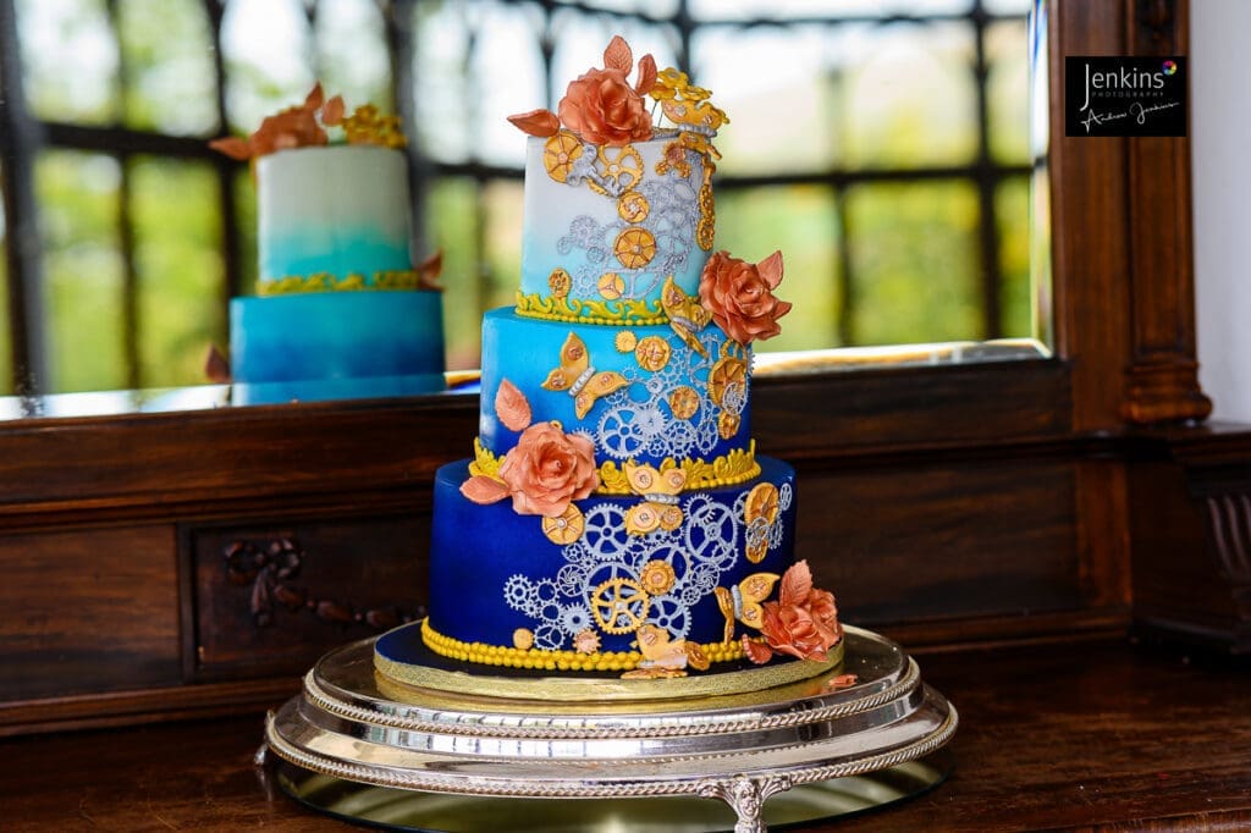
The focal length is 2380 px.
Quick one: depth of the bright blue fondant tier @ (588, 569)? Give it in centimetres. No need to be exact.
170 centimetres
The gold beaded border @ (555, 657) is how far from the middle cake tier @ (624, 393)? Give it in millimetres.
196 millimetres
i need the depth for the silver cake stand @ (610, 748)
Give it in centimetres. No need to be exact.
163 centimetres
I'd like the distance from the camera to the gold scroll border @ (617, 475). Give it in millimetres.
1711 millimetres
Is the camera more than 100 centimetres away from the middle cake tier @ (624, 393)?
Yes
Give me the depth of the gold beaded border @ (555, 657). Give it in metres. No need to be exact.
1.71 metres
